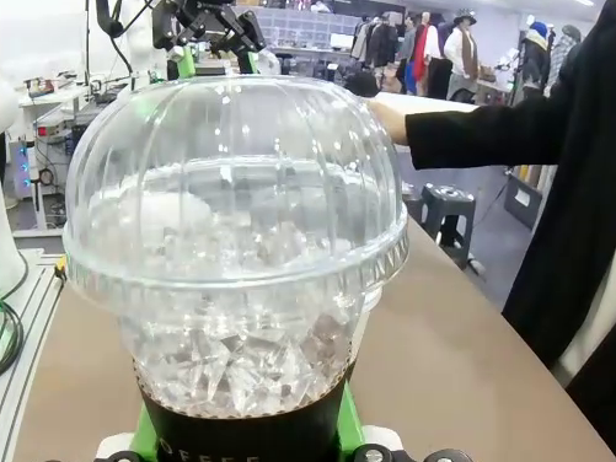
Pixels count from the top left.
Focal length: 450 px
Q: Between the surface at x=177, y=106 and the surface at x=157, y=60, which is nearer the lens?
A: surface at x=177, y=106
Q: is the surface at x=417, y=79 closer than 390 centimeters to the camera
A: no
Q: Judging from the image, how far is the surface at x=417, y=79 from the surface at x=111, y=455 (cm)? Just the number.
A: 590
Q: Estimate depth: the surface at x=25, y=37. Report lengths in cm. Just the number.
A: 179
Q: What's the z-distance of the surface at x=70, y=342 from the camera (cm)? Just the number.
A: 45
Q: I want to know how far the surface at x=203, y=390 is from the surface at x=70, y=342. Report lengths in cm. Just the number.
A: 46
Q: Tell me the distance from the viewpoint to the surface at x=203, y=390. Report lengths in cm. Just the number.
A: 8
